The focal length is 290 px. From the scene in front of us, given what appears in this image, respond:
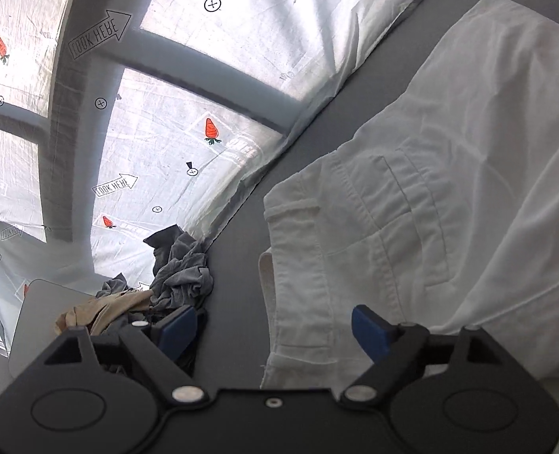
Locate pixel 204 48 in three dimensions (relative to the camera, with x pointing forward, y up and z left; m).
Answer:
(0.430, 0.307, 0.128)

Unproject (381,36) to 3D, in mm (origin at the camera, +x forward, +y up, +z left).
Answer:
(391, 315, -167)

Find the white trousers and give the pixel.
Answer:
(389,239)

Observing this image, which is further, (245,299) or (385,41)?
(245,299)

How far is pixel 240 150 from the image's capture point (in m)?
0.626

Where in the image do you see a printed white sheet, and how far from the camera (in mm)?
(175,148), 606 mm

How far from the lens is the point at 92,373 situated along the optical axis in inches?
2.16

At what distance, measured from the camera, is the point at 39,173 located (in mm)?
589

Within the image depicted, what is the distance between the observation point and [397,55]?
0.348 m

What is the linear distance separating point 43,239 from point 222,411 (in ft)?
3.631

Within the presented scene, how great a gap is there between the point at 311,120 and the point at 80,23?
0.476 metres

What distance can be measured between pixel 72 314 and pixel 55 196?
36.3 cm

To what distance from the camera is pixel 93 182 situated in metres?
0.644

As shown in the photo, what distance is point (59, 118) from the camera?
481mm

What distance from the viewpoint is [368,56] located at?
0.418 meters

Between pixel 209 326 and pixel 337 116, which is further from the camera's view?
pixel 209 326

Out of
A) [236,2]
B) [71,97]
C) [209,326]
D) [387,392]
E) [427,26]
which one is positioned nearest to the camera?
[387,392]

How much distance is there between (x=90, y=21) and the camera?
1.111ft

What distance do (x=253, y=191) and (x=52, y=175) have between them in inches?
21.40
